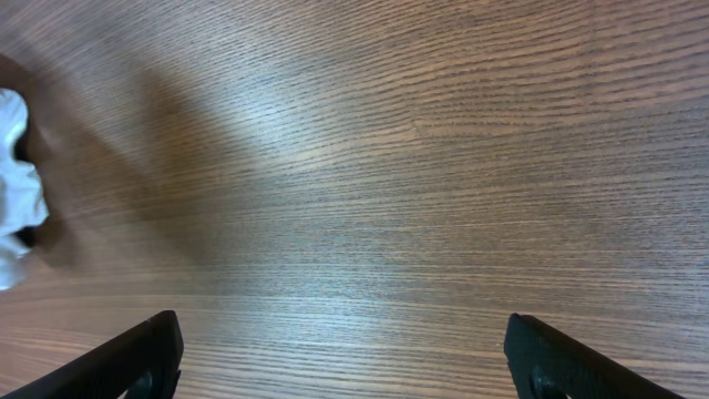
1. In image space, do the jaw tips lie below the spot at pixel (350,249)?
Yes.
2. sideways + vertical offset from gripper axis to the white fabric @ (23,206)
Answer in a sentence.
In the gripper frame, pointing the fingers straight at the white fabric @ (23,206) calls for a shift of 29.7 centimeters left and 6.9 centimeters down.
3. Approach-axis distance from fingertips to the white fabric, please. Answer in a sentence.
The white fabric is 21.5 centimeters ahead.
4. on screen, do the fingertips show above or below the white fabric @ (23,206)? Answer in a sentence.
In the picture, the fingertips are below the white fabric @ (23,206).
